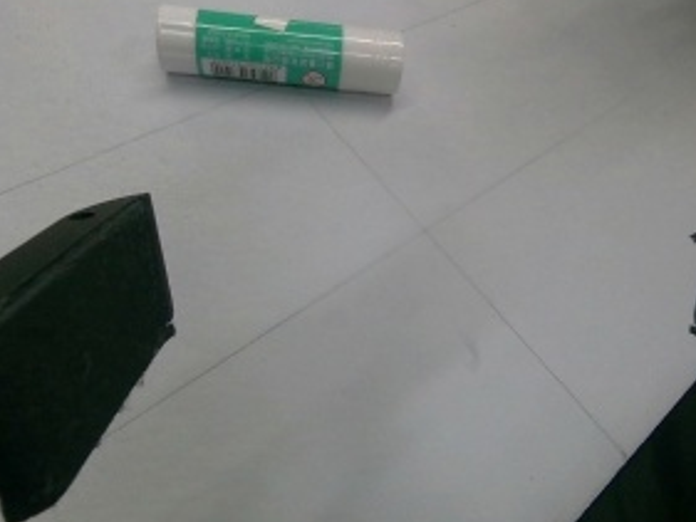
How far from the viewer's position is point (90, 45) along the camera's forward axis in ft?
0.74

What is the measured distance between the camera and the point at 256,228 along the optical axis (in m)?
0.19

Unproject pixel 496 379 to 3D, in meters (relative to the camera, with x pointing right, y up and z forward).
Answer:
(0.050, -0.040, 0.177)

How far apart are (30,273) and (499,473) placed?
0.471 feet

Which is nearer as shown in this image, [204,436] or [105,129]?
[204,436]

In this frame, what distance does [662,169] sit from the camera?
236 millimetres

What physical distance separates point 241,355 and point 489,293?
3.52 inches

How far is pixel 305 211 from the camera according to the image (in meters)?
0.20

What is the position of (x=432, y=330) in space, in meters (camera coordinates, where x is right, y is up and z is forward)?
(0.029, -0.024, 0.183)

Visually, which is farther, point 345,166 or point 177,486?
point 345,166

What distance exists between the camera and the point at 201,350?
0.557ft

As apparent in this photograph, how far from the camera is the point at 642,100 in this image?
0.846 feet

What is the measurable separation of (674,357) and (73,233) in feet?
0.66

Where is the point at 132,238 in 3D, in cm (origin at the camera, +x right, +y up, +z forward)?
(-3.2, 0.3, 8.3)

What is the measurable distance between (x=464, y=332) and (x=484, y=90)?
0.12 metres

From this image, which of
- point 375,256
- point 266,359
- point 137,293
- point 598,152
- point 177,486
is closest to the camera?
point 137,293

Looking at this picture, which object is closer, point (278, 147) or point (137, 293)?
point (137, 293)

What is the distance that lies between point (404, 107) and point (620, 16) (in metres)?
0.16

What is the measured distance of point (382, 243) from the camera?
0.20m

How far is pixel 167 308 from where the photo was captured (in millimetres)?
93

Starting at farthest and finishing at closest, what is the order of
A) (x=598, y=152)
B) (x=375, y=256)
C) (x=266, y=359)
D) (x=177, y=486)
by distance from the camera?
(x=598, y=152) → (x=375, y=256) → (x=266, y=359) → (x=177, y=486)

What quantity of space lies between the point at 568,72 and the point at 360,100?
0.11 metres

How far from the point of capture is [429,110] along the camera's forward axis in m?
0.23
